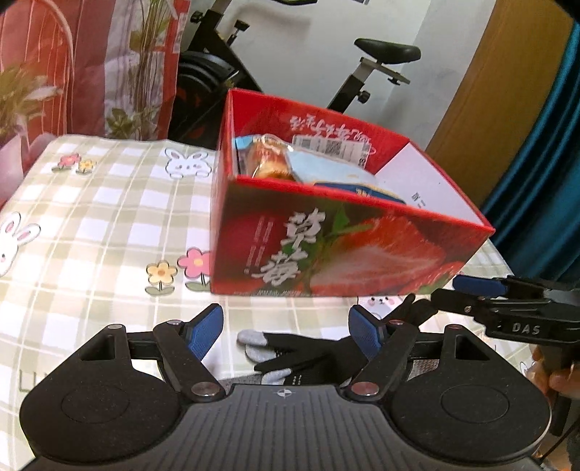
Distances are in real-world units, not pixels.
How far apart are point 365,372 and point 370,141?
0.400m

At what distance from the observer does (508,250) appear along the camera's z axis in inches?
28.66

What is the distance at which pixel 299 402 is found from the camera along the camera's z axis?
0.182 ft

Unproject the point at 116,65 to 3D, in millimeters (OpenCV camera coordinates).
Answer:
(-390, -415, 431)

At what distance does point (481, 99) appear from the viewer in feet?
1.774

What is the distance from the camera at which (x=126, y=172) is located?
32.9 cm

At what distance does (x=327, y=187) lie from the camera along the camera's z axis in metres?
0.277

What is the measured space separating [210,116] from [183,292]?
3.012 ft

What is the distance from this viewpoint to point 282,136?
1.207ft

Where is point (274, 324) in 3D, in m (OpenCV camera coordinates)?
(-0.010, 0.074, 0.245)

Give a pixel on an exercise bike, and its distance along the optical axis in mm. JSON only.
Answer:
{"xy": [363, 73], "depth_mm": 816}

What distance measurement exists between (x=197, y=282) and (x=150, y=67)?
695 millimetres

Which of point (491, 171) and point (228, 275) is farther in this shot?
point (491, 171)

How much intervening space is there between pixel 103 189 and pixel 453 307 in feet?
1.346

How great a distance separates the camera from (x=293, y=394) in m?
0.059

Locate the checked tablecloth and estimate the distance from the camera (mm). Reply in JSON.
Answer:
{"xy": [91, 217], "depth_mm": 256}

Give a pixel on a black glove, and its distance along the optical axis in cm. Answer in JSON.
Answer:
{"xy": [301, 351], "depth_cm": 20.2}

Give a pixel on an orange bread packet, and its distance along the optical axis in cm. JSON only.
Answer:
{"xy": [268, 163], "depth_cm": 30.9}

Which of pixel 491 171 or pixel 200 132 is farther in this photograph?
pixel 200 132

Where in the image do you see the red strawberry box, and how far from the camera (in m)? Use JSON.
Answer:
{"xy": [344, 246], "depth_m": 0.223}

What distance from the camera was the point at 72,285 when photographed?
0.647ft
